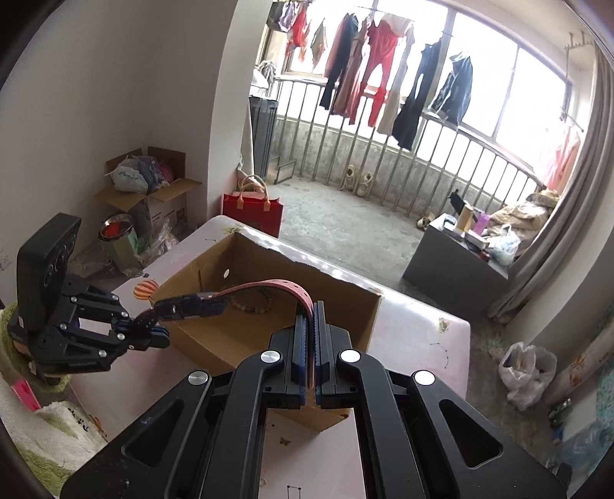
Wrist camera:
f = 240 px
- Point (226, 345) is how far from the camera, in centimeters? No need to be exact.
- About 35 centimeters from the camera.
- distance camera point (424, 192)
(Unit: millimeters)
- About 2115 millimeters.
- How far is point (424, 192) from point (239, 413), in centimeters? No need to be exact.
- Around 244 centimeters.
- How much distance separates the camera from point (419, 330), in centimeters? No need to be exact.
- That's 47 centimeters.
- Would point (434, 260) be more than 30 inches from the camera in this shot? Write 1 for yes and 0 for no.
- 1
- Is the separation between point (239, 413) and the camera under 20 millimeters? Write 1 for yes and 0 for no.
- 0
